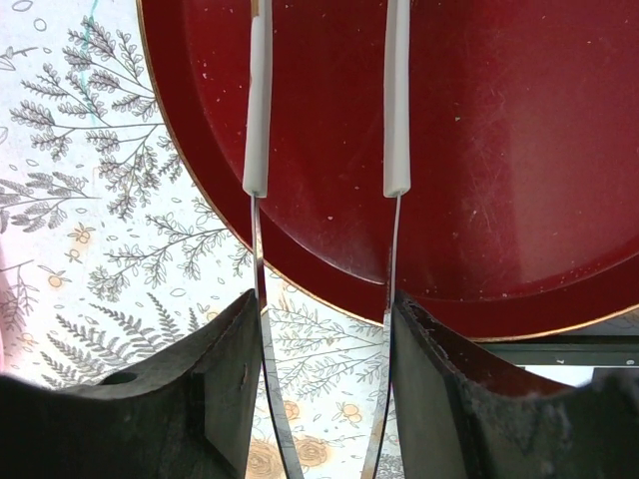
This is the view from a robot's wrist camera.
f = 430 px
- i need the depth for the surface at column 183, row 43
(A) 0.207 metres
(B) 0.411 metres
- (A)
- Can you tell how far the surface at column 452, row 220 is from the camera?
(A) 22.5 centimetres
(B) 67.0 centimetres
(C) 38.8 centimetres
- (A)
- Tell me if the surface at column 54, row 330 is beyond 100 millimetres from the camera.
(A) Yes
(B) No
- (A)
